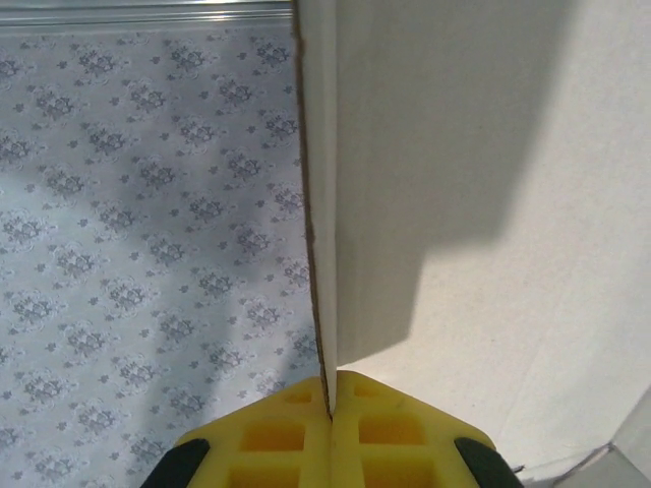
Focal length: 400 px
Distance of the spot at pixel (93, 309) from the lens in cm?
57.9 cm
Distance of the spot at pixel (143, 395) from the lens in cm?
58.8 cm
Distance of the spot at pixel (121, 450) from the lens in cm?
58.2 cm
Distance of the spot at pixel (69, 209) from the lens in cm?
57.6 cm
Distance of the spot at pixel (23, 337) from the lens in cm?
56.4 cm
